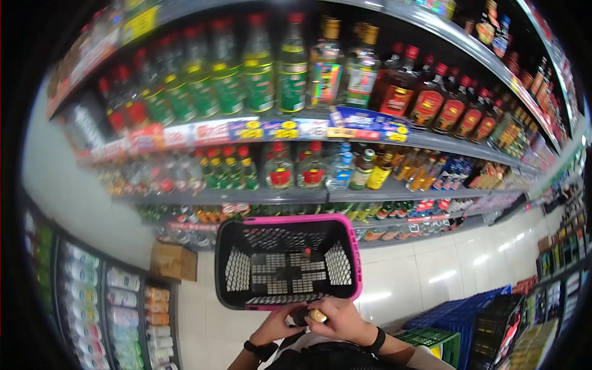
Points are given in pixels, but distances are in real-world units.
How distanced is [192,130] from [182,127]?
3.5cm

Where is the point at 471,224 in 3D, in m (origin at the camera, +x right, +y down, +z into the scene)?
(1.602, 0.336, 1.359)

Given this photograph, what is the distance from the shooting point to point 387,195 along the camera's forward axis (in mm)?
808

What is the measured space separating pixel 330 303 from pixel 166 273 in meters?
1.200

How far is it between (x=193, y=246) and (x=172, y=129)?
1008 millimetres

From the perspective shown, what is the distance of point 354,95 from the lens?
43.6 cm

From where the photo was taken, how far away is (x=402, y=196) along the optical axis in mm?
819

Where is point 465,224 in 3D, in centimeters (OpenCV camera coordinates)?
(153.1, 33.1, 138.7)

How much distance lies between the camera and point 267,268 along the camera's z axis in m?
1.034

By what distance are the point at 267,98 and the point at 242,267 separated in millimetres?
821

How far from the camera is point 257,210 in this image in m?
0.965

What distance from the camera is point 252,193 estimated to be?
0.726 m

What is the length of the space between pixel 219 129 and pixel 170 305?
4.440ft

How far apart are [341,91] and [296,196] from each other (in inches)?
18.06

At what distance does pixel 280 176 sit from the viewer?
2.119 feet

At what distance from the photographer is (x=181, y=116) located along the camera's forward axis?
1.224 feet

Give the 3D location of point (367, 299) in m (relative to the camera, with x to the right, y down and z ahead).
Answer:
(0.466, 0.892, 1.314)

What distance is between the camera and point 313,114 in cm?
48.1
